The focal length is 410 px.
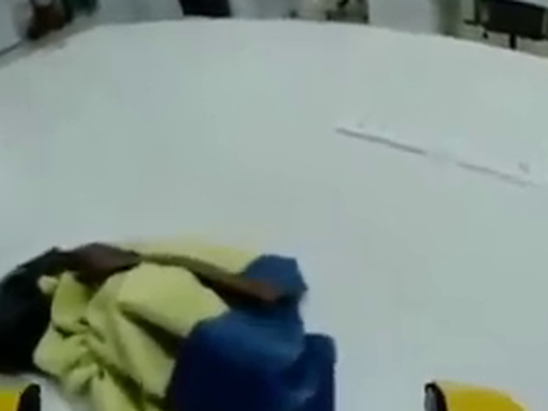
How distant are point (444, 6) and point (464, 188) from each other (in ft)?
7.691

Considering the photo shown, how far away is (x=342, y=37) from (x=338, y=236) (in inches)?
29.34

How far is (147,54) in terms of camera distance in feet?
3.423

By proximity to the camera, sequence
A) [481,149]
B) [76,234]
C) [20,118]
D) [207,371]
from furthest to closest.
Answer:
[20,118], [481,149], [76,234], [207,371]

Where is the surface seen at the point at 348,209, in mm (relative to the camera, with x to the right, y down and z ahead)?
(75, 4, 411)

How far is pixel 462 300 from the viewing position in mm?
302

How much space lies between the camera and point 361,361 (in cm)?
27.0

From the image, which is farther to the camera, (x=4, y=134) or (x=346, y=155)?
(x=4, y=134)

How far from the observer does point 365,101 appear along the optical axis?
62.4 centimetres

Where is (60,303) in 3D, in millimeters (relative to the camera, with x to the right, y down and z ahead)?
(-170, 80, 291)

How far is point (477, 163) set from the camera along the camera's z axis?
45.5cm

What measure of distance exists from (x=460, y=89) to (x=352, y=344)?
21.18 inches

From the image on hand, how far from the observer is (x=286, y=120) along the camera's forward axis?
59.1 cm

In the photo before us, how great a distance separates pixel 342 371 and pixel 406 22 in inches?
91.97

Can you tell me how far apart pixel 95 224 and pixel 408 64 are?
0.649 meters

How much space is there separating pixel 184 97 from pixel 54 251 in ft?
1.476

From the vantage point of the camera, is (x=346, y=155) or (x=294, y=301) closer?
(x=294, y=301)

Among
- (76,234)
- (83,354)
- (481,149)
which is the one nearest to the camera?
(83,354)

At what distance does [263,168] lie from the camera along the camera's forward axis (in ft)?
1.601

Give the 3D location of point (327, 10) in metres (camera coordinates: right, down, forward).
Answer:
(0.486, -1.664, 3.217)

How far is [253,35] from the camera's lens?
1060 mm

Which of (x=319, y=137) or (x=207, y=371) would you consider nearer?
(x=207, y=371)

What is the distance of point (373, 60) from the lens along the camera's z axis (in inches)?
30.93
